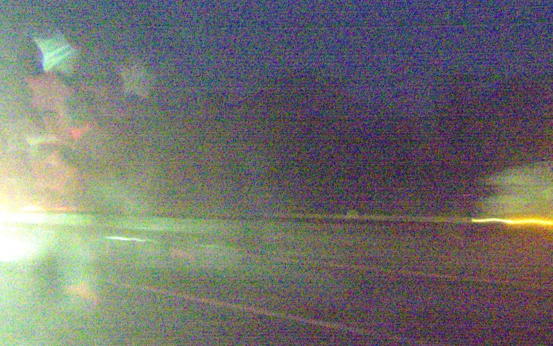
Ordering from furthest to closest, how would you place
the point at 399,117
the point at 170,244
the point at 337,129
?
the point at 399,117
the point at 337,129
the point at 170,244

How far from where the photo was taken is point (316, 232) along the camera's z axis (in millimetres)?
11929

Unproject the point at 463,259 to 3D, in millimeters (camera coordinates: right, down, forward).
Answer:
(3551, 1593, 9449)

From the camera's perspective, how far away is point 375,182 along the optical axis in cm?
5591

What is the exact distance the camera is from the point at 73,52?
1430 mm

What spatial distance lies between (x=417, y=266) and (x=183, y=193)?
5799 cm

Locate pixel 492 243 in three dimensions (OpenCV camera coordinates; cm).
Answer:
(400, 127, 923)

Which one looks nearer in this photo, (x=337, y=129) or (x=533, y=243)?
(x=533, y=243)

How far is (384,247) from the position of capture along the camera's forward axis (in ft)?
34.8

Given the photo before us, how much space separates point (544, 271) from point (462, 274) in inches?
53.1

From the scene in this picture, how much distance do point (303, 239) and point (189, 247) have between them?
396 cm

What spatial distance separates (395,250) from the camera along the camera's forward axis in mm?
10457

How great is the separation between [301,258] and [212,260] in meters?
2.04

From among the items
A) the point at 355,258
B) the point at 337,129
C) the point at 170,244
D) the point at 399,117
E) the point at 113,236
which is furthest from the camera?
the point at 399,117

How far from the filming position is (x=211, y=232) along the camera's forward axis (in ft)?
47.1

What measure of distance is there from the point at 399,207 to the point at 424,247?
135 feet

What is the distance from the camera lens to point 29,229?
21.8m

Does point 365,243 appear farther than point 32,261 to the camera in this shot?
No

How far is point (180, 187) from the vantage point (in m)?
65.8

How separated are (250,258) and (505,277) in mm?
5414

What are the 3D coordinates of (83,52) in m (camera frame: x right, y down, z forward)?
(-0.55, -0.33, 1.45)

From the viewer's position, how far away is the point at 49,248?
14666mm

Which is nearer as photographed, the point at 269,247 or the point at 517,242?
the point at 517,242
